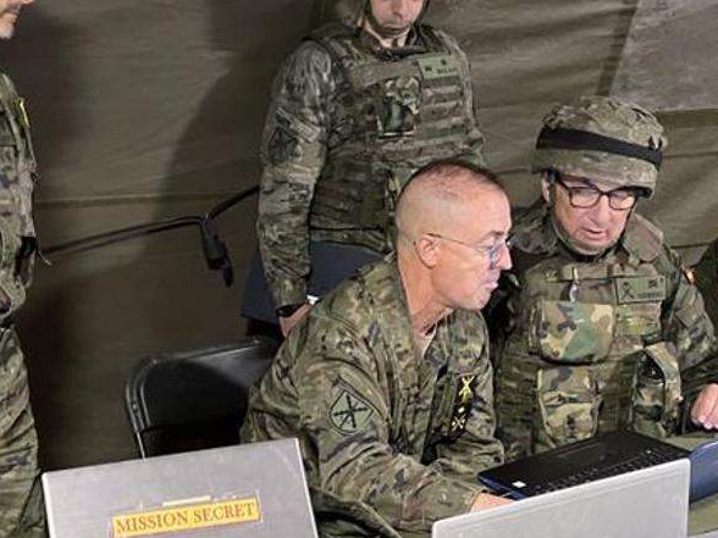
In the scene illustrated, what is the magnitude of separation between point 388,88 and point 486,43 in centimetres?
80

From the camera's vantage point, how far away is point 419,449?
222cm

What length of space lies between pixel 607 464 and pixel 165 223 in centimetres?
159

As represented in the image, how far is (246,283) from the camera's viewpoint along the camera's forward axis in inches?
130

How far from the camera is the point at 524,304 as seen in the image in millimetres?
2632

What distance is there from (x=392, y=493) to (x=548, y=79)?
2166mm

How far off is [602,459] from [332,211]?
1191 mm

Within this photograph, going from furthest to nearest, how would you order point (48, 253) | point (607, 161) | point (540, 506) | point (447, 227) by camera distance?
1. point (48, 253)
2. point (607, 161)
3. point (447, 227)
4. point (540, 506)

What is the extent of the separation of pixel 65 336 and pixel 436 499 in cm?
160

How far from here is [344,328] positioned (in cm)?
205

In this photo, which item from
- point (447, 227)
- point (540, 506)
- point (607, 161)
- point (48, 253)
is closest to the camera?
point (540, 506)

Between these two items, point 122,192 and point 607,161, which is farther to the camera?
point 122,192

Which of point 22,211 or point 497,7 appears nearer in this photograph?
point 22,211

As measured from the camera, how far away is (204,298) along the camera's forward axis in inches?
132

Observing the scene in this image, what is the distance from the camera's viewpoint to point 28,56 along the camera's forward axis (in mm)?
2919

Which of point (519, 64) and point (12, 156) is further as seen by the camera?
point (519, 64)

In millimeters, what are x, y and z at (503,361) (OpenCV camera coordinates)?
(297, 192, 2670)

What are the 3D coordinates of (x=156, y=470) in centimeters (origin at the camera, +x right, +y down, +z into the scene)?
(-23, 23, 145)

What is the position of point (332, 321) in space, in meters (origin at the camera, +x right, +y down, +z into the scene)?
(-0.04, 0.08, 2.06)

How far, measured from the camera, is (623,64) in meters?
3.93

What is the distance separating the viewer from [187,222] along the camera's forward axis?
322cm

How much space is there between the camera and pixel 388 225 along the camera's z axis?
2925 millimetres

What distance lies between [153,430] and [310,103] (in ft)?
3.22
